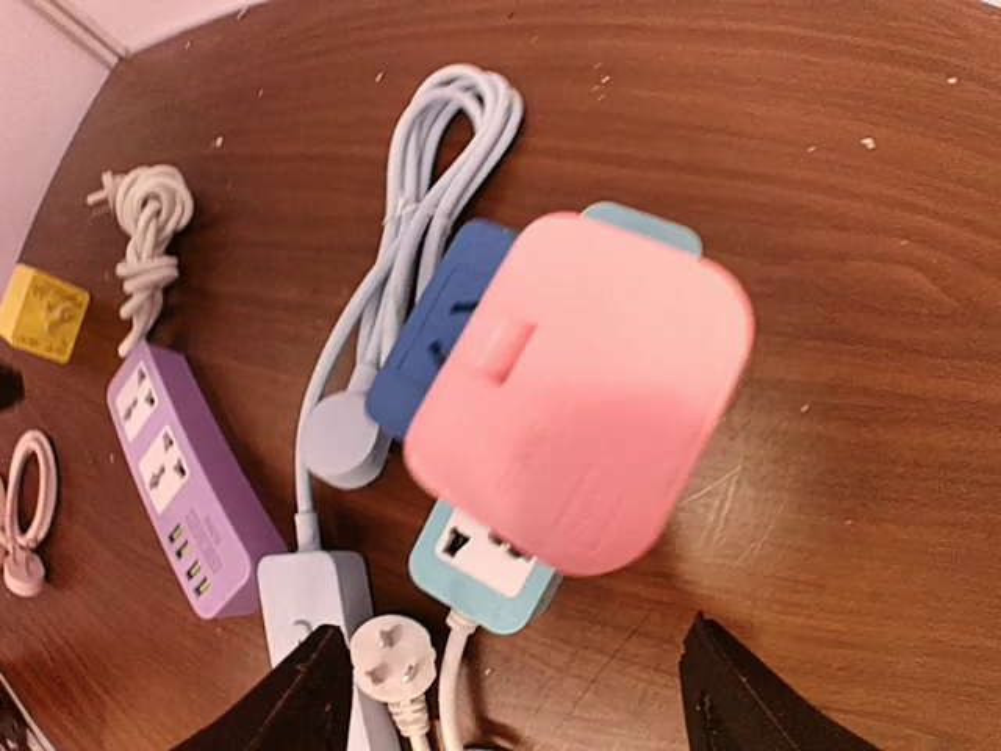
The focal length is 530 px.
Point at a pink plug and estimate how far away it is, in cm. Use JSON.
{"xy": [568, 415], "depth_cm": 9.7}
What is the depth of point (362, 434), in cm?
19.6
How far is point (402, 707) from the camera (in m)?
0.18
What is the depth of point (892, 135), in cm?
19.4
